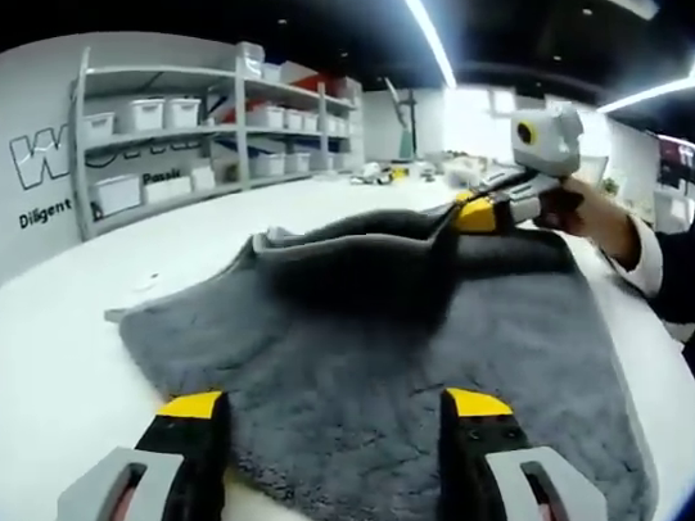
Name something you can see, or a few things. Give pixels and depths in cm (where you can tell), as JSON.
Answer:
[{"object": "wall", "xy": [4, 161]}, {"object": "grey fluffy towel", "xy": [428, 379], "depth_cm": 13.6}, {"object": "white desk", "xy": [30, 366]}]

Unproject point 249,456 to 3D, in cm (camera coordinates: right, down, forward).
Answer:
(-4.0, 8.3, 8.8)

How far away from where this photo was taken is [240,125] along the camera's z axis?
2140 mm

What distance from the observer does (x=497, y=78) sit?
3942 millimetres

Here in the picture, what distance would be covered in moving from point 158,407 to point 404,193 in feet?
2.781

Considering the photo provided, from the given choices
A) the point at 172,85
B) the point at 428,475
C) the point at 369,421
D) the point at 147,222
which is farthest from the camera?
the point at 172,85

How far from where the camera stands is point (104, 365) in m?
0.128

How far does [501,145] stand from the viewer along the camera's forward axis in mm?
4470

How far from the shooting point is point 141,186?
1907mm

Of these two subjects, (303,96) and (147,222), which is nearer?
(147,222)

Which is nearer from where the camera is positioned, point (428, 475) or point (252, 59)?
point (428, 475)

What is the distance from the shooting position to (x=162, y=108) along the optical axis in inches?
55.63

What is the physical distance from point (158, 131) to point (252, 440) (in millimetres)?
2134

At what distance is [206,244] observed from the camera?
388 mm

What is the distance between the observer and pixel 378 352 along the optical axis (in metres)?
0.156

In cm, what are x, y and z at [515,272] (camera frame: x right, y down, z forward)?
(16.5, 1.0, 23.1)

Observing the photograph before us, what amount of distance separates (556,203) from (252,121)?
10.151 feet

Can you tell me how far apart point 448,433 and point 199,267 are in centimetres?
30.9
